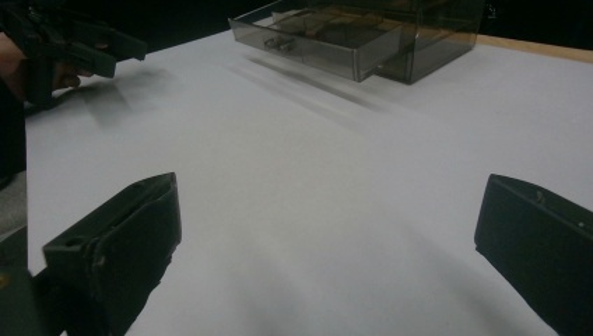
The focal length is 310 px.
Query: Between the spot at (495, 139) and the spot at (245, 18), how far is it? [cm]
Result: 32.7 centimeters.
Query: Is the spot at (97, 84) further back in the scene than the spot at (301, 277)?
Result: Yes.
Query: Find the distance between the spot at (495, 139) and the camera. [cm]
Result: 23.4 centimeters.
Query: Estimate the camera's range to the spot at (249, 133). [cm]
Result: 28.3 centimeters.
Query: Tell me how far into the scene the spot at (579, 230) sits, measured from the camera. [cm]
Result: 6.3 centimeters.
